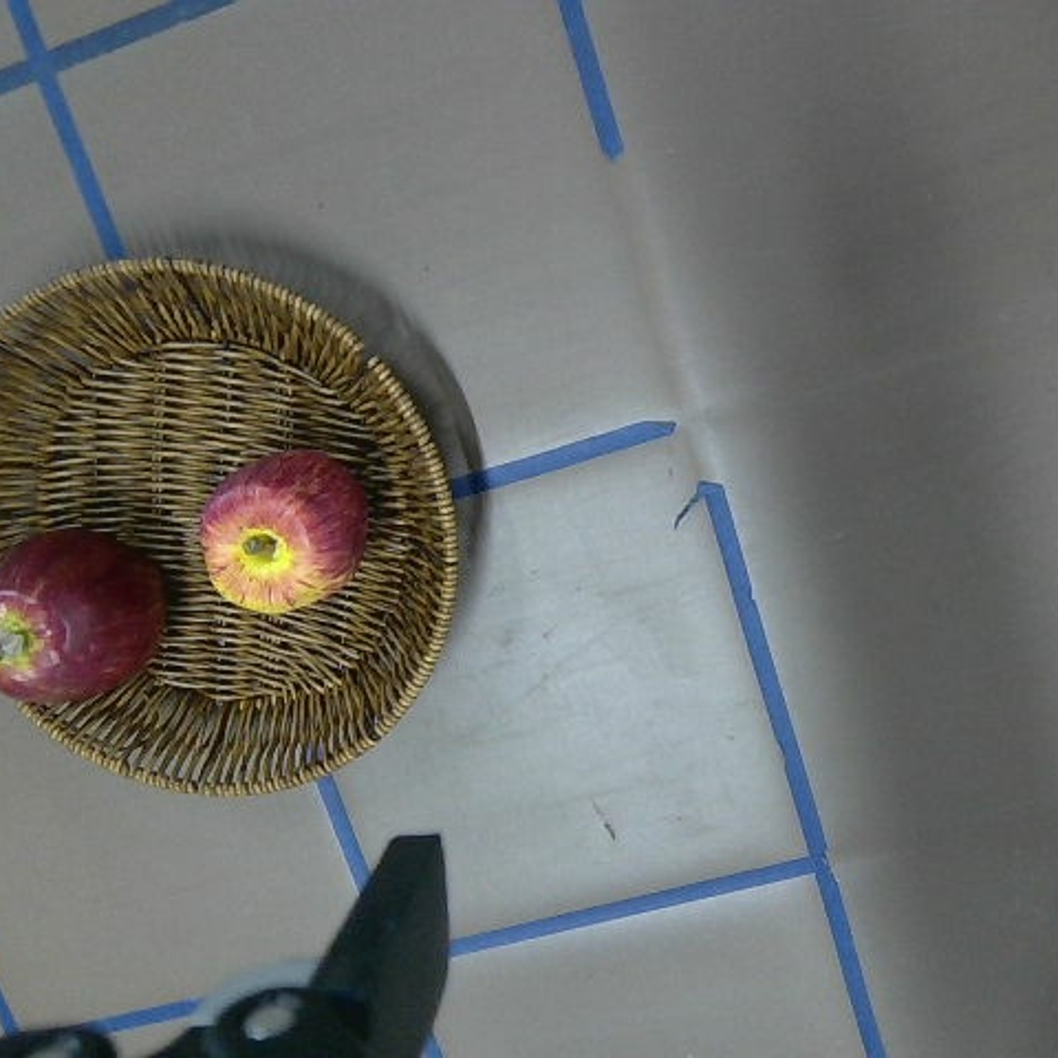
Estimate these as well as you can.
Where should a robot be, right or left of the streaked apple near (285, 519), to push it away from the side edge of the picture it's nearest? Left.
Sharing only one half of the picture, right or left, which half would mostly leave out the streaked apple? Right.
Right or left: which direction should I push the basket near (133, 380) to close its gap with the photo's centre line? Right.
